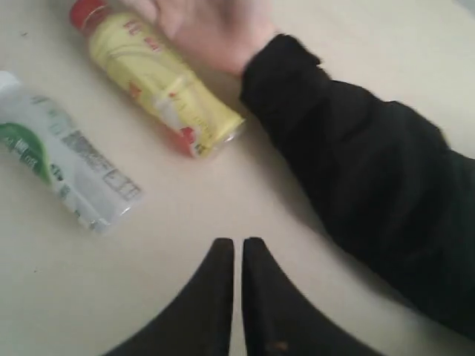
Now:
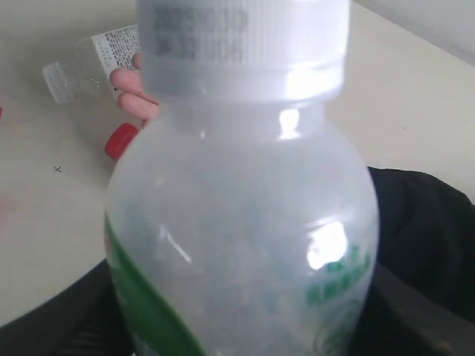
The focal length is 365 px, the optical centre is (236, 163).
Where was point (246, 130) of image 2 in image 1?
out of view
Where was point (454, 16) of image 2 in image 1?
out of view
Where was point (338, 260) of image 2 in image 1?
moved
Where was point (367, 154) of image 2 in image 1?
hidden
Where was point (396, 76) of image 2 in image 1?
[411, 22]
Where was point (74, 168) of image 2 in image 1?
[50, 37]
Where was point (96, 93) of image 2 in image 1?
out of view
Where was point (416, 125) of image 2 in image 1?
[421, 78]
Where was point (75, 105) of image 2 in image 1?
out of view
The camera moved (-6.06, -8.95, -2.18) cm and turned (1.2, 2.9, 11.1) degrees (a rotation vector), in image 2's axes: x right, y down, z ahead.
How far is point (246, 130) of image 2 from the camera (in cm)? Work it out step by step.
Match in image 1: out of view, so can't triangulate
Depth by eye ≈ 7.3 cm
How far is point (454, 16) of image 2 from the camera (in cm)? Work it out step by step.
Match in image 1: out of view, so can't triangulate
Depth by eye ≈ 50.9 cm
